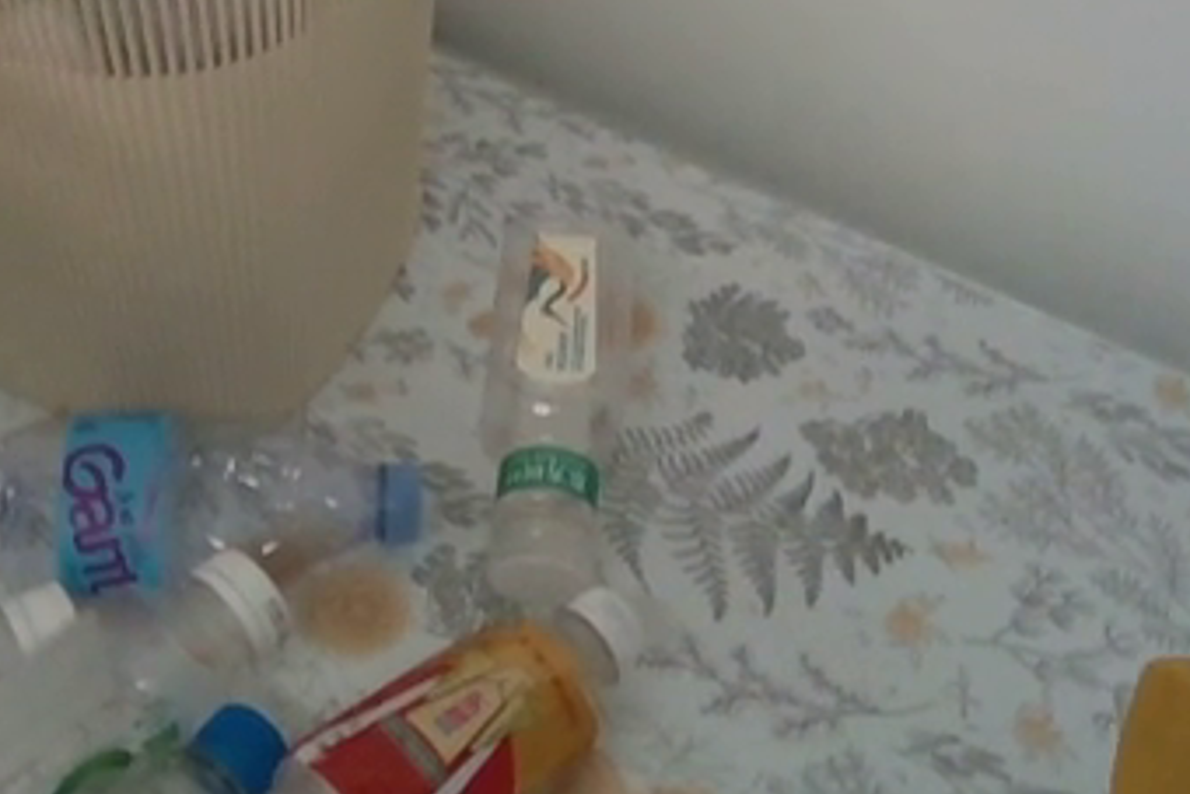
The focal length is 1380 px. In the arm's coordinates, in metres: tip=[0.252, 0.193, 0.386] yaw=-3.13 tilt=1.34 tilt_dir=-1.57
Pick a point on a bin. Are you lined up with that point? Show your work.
Bin: pixel (131, 96)
Spot straight below the gripper: below the picture
Gap right in the picture ≈ -0.112 m
Gap up in the picture ≈ 0.320 m
Picture right, in the arm's axes = (cos(yaw), sin(yaw)) = (cos(-3.13), sin(-3.13)) = (-1.000, -0.012)
Picture up, in the arm's axes = (-sin(yaw), cos(yaw)) = (0.012, -1.000)
Move = gap right × picture right + gap up × picture up = -0.112 × (-1.000, -0.012) + 0.320 × (0.012, -1.000) = (0.116, -0.319) m
Target = tip + move = (0.252, 0.193) + (0.116, -0.319) = (0.368, -0.126) m
Length of the move = √(0.116² + (-0.319)²) = 0.339 m
Lined up (within 0.02 m)? 0.339 ≥ 0.02, so no
